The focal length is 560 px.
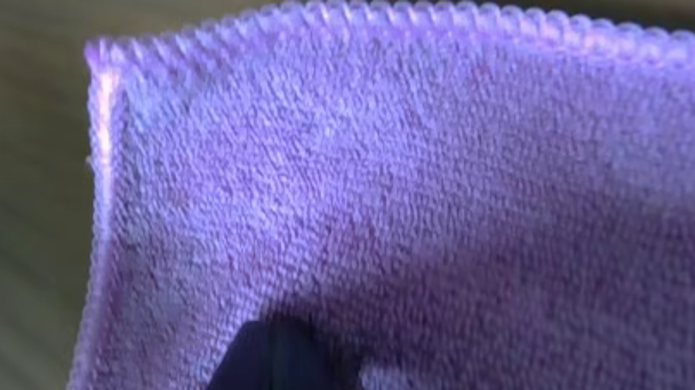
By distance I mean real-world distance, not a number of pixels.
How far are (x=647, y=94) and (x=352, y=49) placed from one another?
0.04 metres

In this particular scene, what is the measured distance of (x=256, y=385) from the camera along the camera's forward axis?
0.07 meters

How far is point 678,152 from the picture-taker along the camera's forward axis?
84 mm

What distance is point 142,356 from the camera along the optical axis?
0.354 ft

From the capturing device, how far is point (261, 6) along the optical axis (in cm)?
10.6

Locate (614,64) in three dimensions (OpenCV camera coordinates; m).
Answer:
(0.038, -0.019, 0.086)

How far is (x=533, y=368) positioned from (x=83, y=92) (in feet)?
0.34

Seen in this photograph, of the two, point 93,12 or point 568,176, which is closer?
point 568,176

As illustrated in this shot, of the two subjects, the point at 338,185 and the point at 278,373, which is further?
the point at 338,185

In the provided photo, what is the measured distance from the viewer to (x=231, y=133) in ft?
0.34

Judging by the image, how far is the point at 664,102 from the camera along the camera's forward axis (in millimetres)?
84

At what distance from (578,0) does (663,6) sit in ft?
0.04

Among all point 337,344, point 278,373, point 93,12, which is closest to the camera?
point 278,373

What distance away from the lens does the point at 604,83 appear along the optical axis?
86mm

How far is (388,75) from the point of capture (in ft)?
0.32

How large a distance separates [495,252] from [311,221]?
0.03 metres

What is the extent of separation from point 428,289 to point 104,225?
0.07 m

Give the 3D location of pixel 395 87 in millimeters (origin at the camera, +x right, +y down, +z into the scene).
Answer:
(8, -18, 96)

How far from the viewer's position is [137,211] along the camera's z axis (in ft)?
0.36

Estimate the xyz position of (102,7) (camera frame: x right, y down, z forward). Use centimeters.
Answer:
(-5.5, -4.2, 11.8)

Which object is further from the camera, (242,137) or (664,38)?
(242,137)

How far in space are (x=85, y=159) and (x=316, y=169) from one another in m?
0.06

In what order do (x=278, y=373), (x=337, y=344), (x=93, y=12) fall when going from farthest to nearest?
(x=93, y=12) → (x=337, y=344) → (x=278, y=373)
